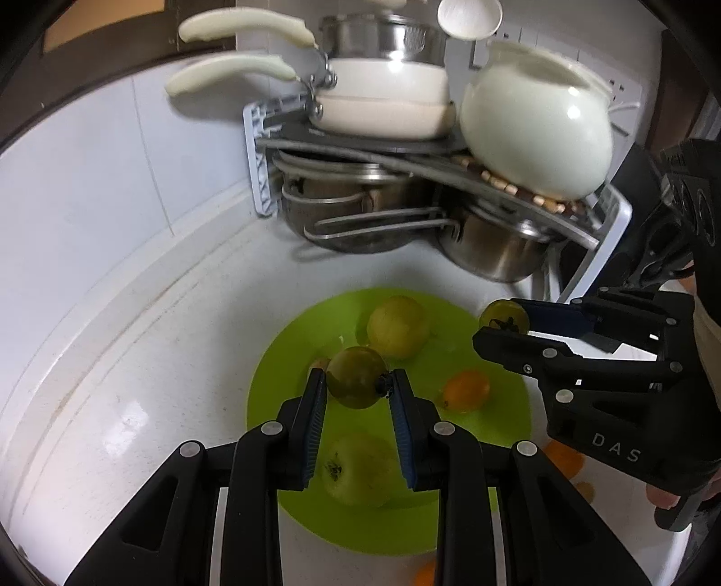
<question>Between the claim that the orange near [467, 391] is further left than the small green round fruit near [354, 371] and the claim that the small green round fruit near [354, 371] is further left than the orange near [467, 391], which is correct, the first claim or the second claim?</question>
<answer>the second claim</answer>
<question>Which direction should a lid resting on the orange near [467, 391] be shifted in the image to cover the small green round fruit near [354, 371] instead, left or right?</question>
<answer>left</answer>
